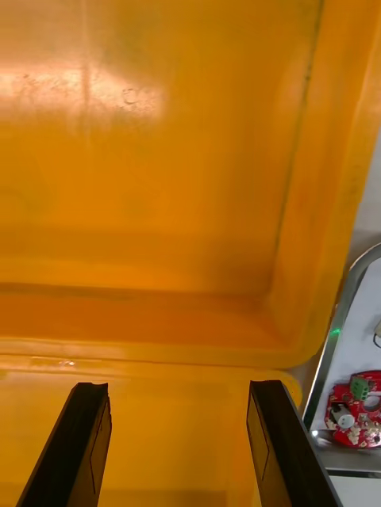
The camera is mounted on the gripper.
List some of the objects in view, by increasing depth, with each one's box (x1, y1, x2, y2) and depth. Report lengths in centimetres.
1. yellow plastic bin: [0, 0, 381, 368], 23.8 cm
2. red circuit board: [325, 371, 381, 448], 31.6 cm
3. yellow plastic bin: [0, 356, 300, 507], 33.2 cm

